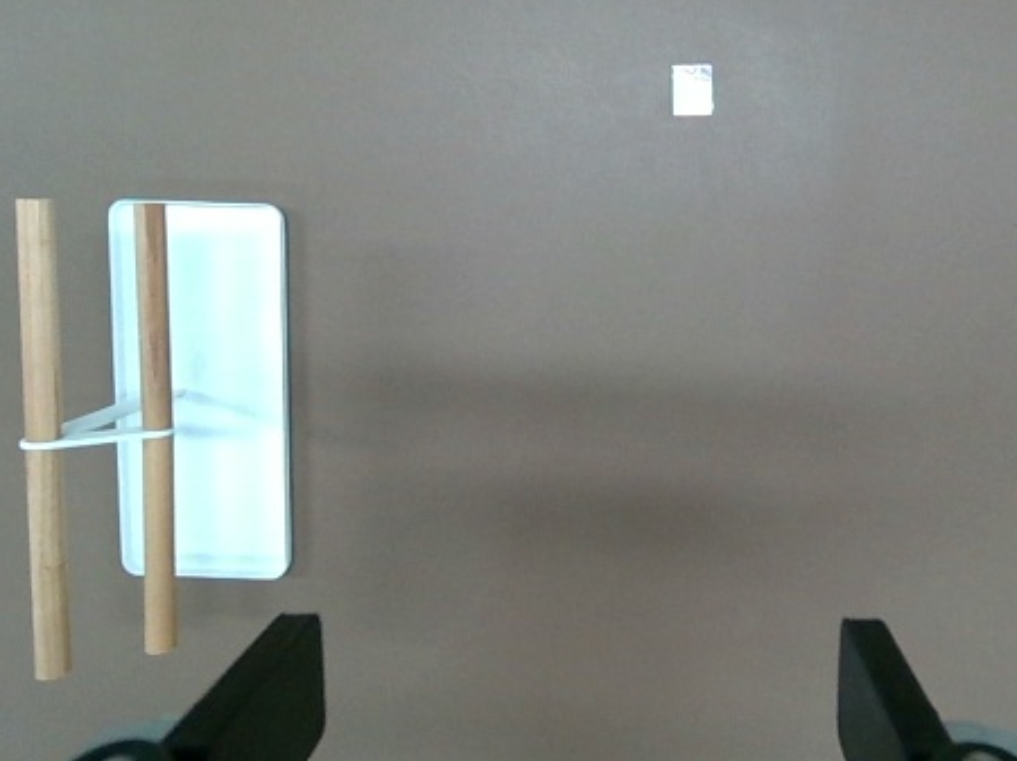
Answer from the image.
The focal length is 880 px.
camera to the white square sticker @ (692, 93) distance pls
About 21.1 inches.
